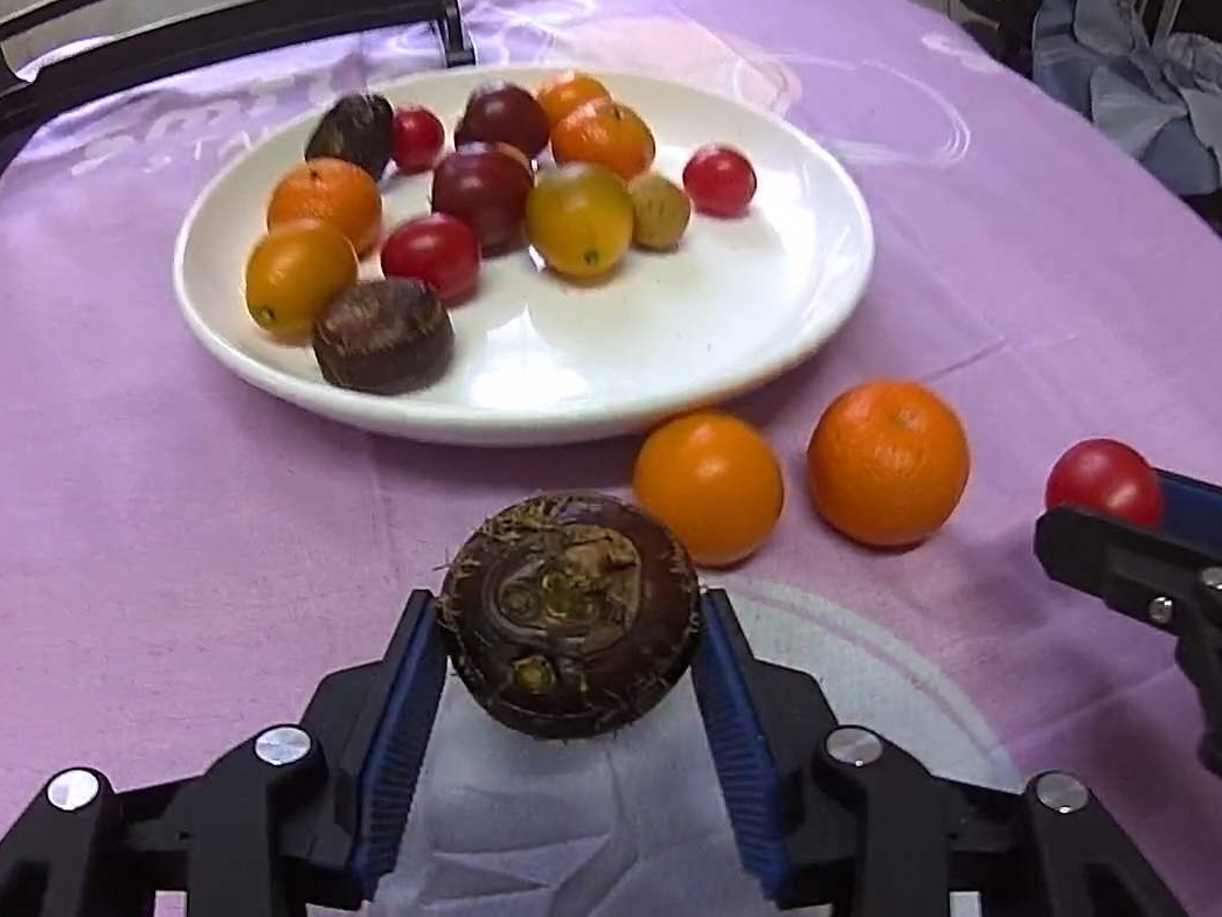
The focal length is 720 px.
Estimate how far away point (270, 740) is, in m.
0.077
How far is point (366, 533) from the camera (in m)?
0.190
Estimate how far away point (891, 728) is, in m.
0.154
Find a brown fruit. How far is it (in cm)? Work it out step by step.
Location: (568, 609)
Endpoints: (453, 664), (690, 564)
Span in pixels = sqrt((690 - 453)^2 + (664 - 564)^2) = 257 px
True span ≈ 4.2 cm
Distance = focal length * true span / span in pixels = 720 * 4.2 / 257 = 11.8 cm
